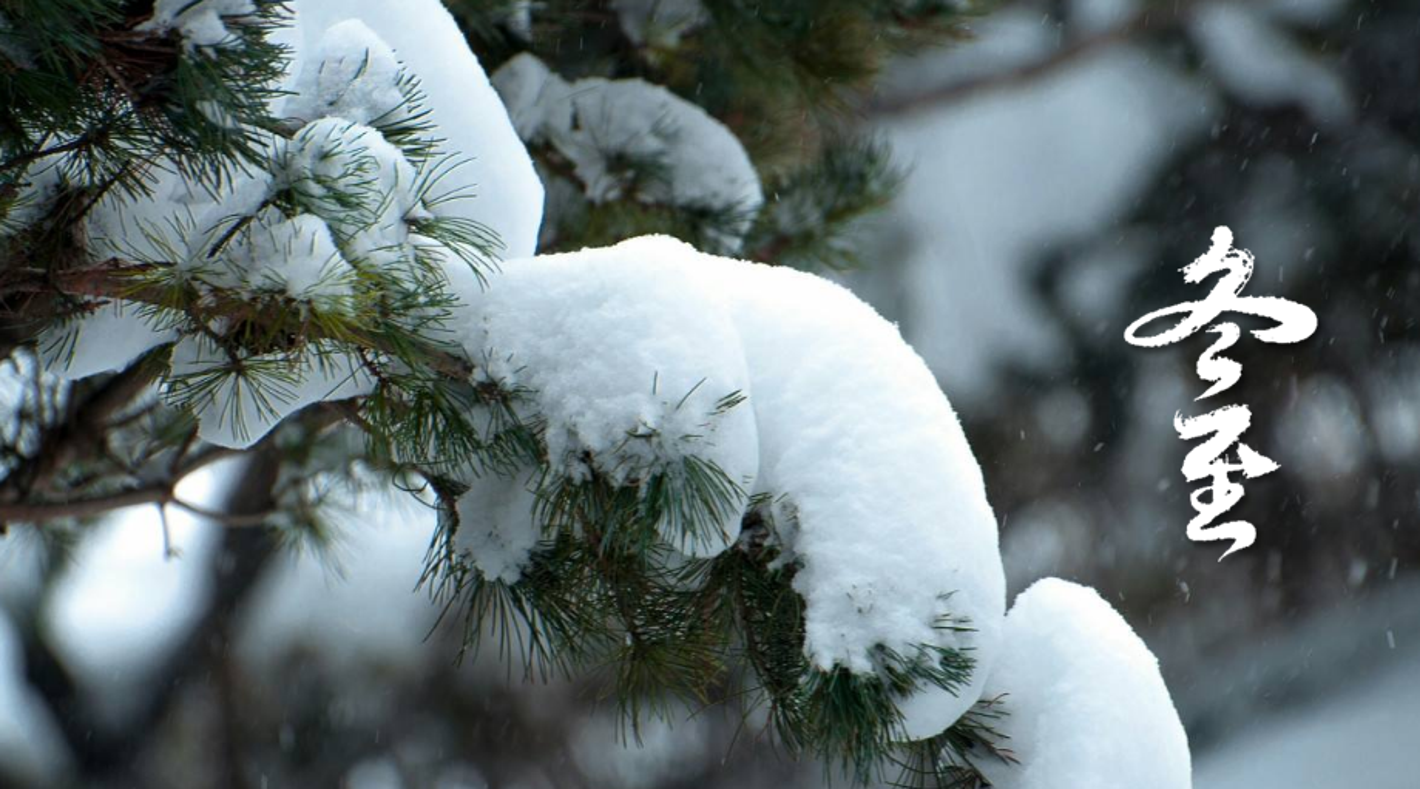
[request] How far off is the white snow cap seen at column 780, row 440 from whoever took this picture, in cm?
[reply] 104.5 cm
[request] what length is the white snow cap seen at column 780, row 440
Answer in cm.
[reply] 34.0 cm
